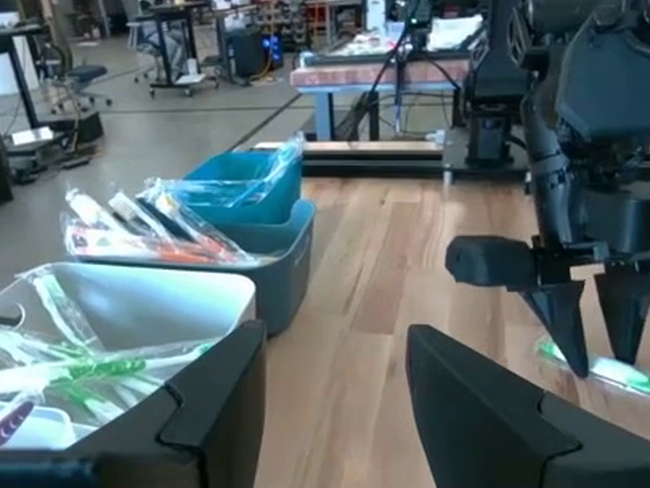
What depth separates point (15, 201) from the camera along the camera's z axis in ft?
10.791

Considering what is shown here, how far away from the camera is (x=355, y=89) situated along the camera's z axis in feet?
5.663

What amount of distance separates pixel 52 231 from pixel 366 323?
111.36 inches

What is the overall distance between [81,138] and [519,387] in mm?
4731

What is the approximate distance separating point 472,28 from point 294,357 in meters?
1.823

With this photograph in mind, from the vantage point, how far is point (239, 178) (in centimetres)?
68.2

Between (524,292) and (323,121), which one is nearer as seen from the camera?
(524,292)

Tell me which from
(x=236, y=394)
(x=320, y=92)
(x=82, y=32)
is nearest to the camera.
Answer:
(x=236, y=394)

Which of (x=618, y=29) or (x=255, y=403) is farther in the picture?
(x=618, y=29)

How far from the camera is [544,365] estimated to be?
391 millimetres

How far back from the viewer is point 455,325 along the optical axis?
44.2cm

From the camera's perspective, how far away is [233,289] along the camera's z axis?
0.375 metres

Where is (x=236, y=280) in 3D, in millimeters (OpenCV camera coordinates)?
(-64, 26, 371)

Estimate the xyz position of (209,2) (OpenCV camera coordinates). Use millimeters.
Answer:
(-1083, -2245, 4846)

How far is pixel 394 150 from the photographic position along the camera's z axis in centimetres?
83.8

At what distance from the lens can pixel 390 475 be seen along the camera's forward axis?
0.308 m

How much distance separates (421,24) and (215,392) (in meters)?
1.875

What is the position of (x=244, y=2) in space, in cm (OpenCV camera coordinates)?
(-78.4, -233.0, 505.4)

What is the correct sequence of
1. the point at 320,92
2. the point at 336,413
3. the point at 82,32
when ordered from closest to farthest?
the point at 336,413
the point at 320,92
the point at 82,32

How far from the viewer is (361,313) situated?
464 millimetres

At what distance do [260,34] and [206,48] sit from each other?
26.89 inches

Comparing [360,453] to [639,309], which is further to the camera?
[639,309]

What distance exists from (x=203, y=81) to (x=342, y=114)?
12.543 feet
